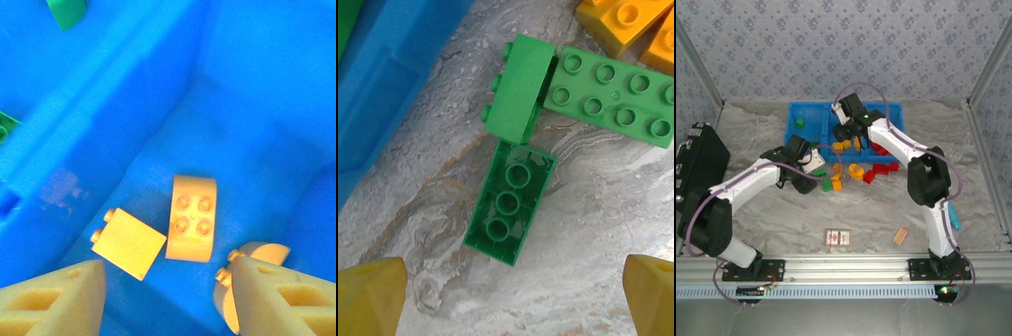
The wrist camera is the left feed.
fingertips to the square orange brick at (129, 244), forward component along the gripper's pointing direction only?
About 6.9 centimeters.

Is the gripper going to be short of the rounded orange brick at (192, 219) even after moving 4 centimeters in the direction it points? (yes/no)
Yes.

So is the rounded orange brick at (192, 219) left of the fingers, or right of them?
Right.

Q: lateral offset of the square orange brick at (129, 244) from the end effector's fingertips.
Left 2.5 centimeters.

